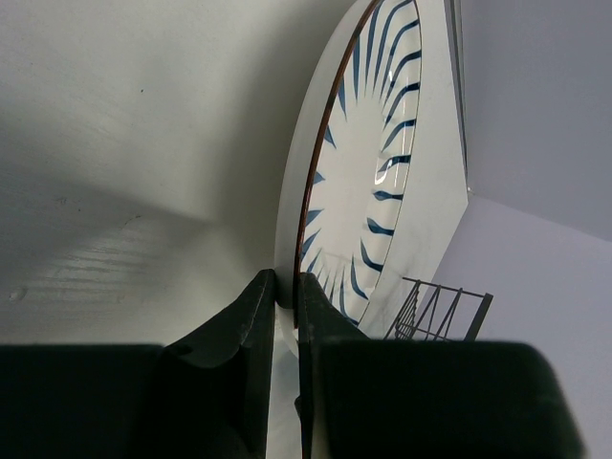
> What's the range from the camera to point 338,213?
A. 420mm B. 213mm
B
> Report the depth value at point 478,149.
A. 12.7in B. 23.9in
B
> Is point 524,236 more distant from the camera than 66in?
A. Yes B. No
B
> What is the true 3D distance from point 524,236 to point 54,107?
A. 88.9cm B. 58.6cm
A
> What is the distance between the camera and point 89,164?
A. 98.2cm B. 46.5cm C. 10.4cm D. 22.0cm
C
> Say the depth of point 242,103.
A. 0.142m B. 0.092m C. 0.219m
A
